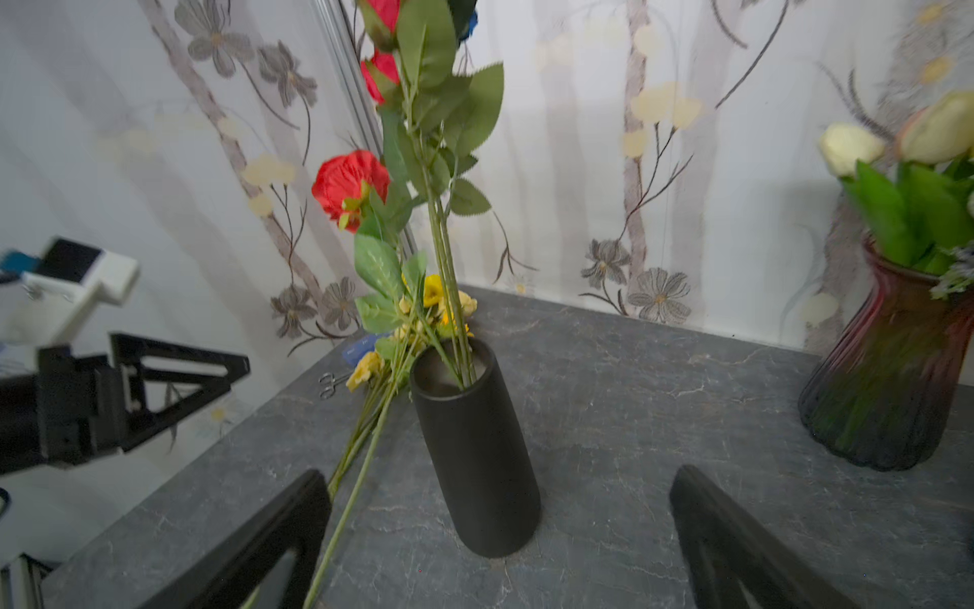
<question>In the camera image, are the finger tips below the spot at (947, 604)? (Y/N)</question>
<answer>N.</answer>
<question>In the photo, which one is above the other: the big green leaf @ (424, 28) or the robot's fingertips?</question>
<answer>In the photo, the big green leaf @ (424, 28) is above the robot's fingertips.</answer>
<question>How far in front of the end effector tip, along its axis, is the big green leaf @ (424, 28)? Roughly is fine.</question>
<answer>The remaining forward travel before the fingers are even with the big green leaf @ (424, 28) is 0.19 m.</answer>
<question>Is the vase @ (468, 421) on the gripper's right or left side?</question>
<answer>Aligning the TCP with the vase @ (468, 421) requires a shift to the left.</answer>
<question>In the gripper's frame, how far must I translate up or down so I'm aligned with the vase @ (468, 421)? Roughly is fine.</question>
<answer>The up/down move of the end effector in its own frame that lines it up with the vase @ (468, 421) is 0.11 m down.</answer>
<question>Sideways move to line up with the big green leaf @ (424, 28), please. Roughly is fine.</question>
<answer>To line the gripper up with the big green leaf @ (424, 28), it needs to move 0.04 m left.</answer>
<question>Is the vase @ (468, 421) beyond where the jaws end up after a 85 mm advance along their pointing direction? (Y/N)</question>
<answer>Y</answer>
